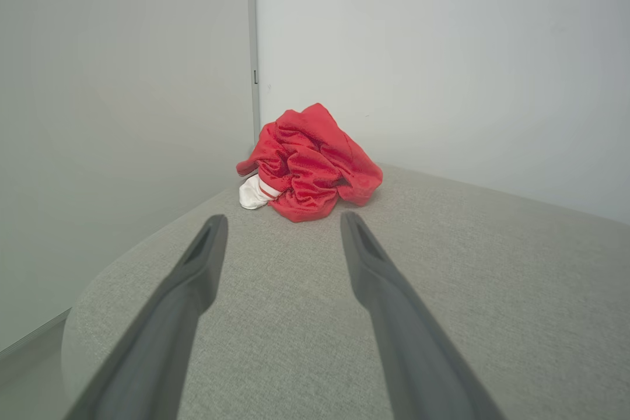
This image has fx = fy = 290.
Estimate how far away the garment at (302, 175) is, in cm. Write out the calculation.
Real span ≈ 14.0 cm
Edges: (270, 205), (347, 135)
Span in pixels = √((347 - 270)² + (205 - 135)²) = 104 px
Distance from the camera = focal length · real span / span in pixels = 290 · 14.0 / 104 = 39.0 cm
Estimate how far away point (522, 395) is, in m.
0.188
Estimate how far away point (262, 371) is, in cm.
21.3
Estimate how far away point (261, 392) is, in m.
0.202
